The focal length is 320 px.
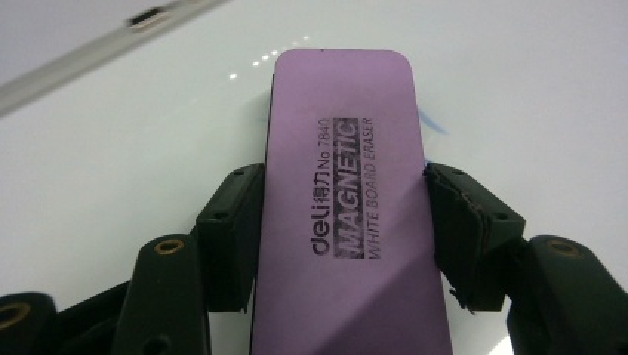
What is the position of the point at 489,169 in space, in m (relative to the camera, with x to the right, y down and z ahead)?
(0.072, -0.003, 0.130)

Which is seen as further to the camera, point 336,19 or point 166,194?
point 336,19

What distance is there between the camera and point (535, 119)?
0.14 meters

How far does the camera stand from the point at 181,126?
140mm

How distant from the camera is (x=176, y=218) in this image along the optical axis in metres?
0.12

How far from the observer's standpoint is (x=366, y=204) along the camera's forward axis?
0.09m

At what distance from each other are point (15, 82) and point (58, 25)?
0.05m

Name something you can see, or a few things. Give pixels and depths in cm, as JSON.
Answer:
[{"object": "purple magnetic whiteboard eraser", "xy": [344, 215], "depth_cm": 8.5}]

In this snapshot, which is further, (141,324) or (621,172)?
(621,172)

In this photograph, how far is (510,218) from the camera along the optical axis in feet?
0.22

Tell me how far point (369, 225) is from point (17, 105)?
0.17 m

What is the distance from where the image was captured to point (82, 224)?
4.81 inches

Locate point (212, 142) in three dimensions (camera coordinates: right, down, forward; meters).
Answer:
(-0.043, -0.015, 0.137)

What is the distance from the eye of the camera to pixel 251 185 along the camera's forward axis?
81 millimetres

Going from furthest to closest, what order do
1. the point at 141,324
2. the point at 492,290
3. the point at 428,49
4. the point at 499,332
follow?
the point at 428,49
the point at 499,332
the point at 492,290
the point at 141,324

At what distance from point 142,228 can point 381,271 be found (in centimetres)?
9.2

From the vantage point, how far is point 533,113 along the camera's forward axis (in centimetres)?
14.2

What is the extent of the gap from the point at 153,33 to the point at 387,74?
128 millimetres
